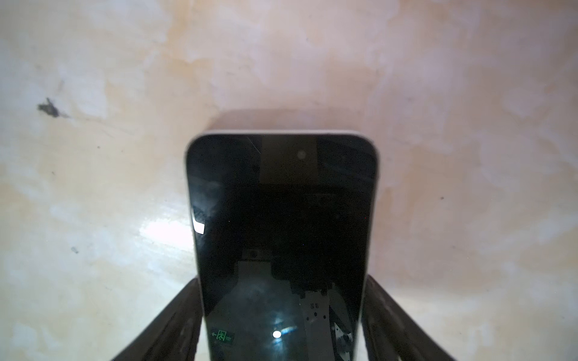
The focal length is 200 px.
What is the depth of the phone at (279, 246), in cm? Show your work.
Real size ≈ 6.9 cm
Opposite edges: (194, 246), (368, 246)
Size in the image = 368 - 194 = 174 px
Distance from the camera = focal length · real size / size in the image = 200 · 6.9 / 174 = 7.9 cm
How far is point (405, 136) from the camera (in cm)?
7.9
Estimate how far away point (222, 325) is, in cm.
8.8
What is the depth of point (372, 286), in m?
0.084
